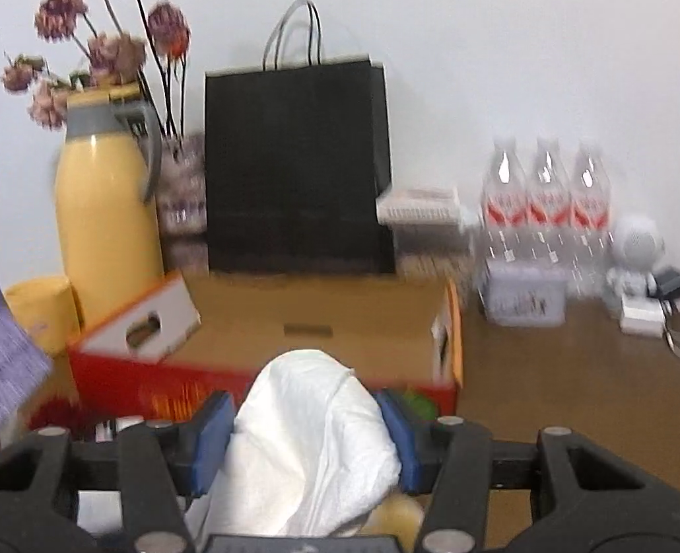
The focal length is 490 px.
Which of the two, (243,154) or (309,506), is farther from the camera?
(243,154)

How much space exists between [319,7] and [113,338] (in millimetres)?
560

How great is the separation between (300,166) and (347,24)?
9.58 inches

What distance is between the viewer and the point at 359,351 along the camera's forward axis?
1.755ft

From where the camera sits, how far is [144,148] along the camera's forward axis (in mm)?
617

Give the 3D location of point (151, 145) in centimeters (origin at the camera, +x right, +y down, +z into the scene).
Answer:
(-22.6, -15.9, 55.1)

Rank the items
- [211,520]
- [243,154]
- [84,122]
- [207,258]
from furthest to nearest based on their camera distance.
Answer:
1. [207,258]
2. [243,154]
3. [84,122]
4. [211,520]

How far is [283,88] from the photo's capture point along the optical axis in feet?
2.044

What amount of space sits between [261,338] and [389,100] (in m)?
0.391

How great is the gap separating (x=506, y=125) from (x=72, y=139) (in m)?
0.594

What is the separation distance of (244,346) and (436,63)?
0.474 m

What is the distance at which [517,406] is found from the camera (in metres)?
0.413

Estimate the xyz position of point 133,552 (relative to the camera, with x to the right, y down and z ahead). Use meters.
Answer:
(-0.026, 0.035, 0.052)

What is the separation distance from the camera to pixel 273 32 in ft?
2.304

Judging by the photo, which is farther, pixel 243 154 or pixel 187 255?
pixel 187 255

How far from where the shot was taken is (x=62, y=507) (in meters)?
0.064

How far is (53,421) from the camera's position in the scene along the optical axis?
343mm

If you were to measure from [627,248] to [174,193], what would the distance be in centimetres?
64.9

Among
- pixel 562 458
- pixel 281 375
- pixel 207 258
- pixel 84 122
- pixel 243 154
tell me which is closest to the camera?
pixel 562 458

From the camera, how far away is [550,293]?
57.6cm

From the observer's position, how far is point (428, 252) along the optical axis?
2.036 feet

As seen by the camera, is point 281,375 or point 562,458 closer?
point 562,458

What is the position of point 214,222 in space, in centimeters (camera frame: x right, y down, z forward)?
(-18.3, -7.9, 70.2)
